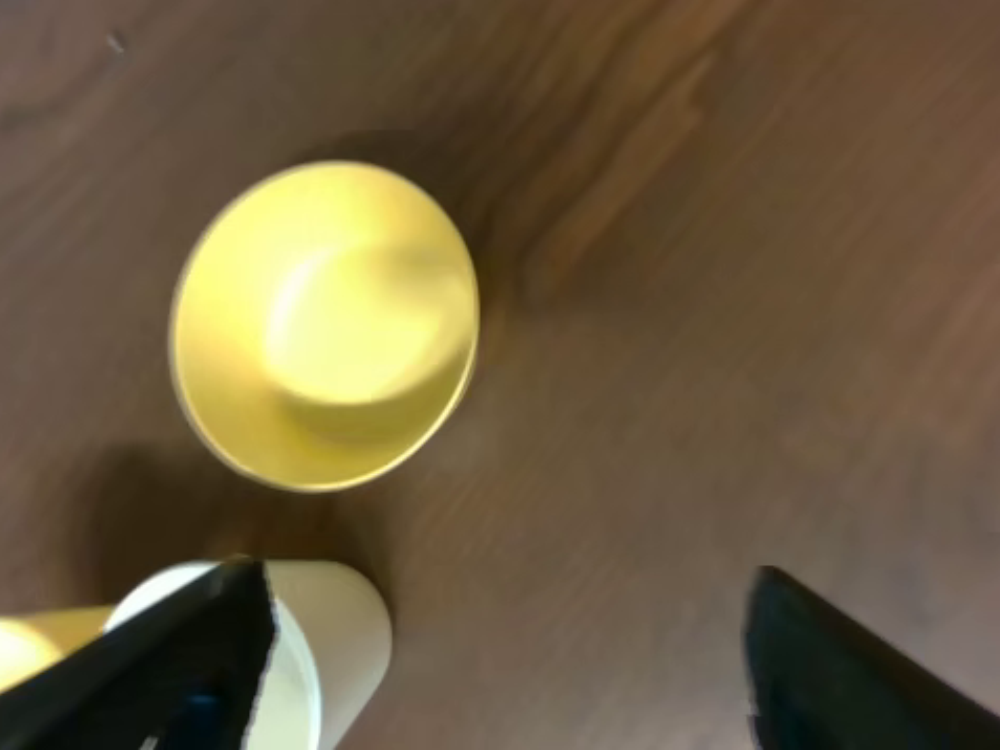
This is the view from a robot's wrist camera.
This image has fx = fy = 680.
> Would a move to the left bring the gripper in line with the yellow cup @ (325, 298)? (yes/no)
Yes.
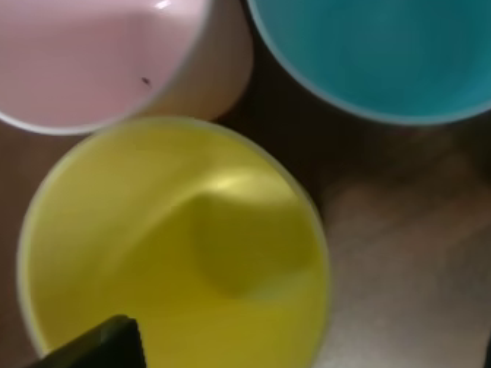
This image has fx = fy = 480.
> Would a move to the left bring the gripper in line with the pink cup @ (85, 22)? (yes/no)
Yes.
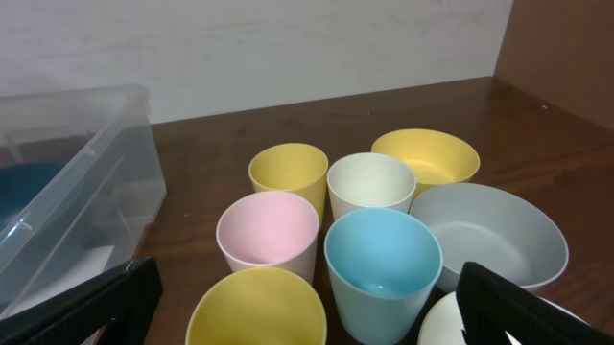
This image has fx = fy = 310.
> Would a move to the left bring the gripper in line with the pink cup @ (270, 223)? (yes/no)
Yes.
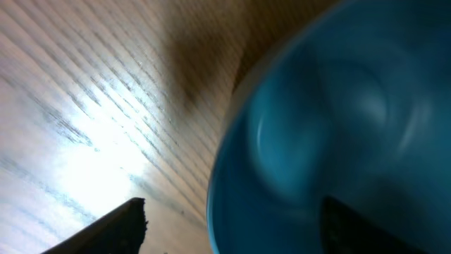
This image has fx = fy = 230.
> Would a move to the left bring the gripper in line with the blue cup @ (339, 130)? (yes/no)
No.
